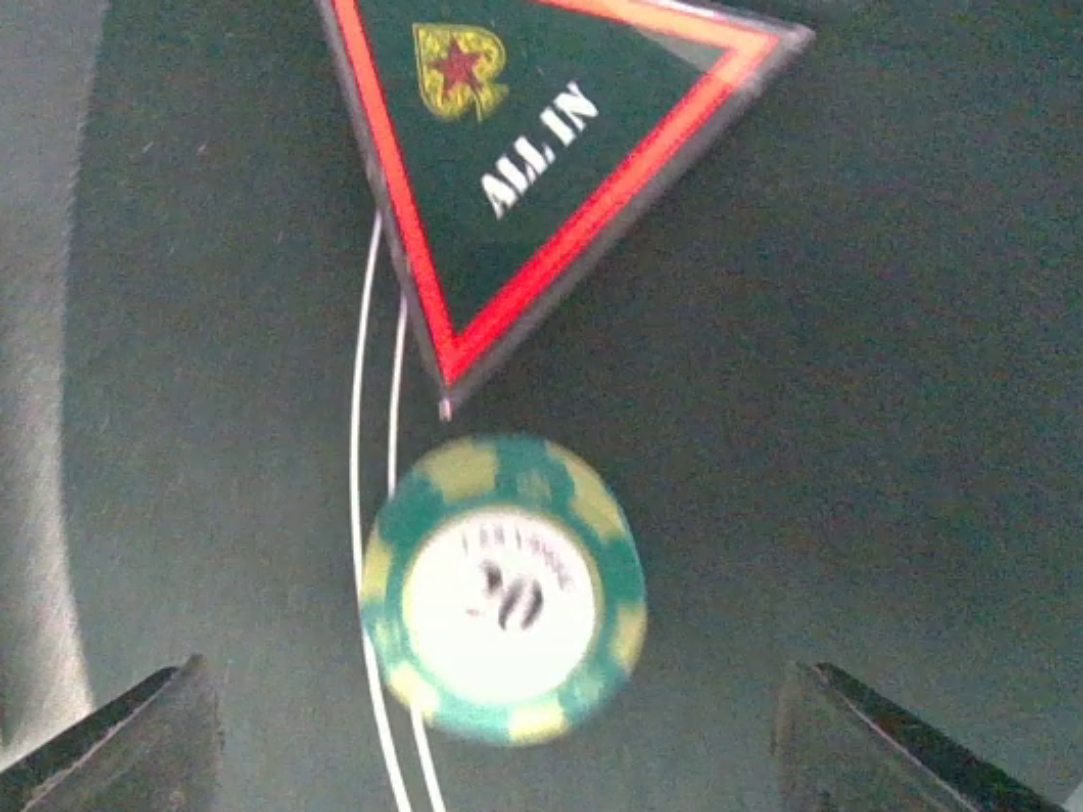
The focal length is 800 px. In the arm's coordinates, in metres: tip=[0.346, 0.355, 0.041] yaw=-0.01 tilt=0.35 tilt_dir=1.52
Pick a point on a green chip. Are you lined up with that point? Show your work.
Green chip: pixel (505, 610)
Going straight down, the gripper lands at: (497, 656)
Offset right in the picture ≈ 0.002 m
Offset up in the picture ≈ 0.007 m
Picture right, in the arm's axes = (cos(yaw), sin(yaw)) = (cos(-0.01), sin(-0.01)) = (1.000, -0.010)
Picture up, in the arm's axes = (-sin(yaw), cos(yaw)) = (0.010, 1.000)
Move = offset right * picture right + offset up * picture up = 0.002 * (1.000, -0.010) + 0.007 * (0.010, 1.000) = (0.002, 0.007) m
New position = tip + move = (0.346, 0.355) + (0.002, 0.007) = (0.348, 0.362) m
Length of the move = sqrt(0.002^2 + 0.007^2) = 0.007 m
Lined up (within 0.02 m)? 0.007 < 0.02, so yes
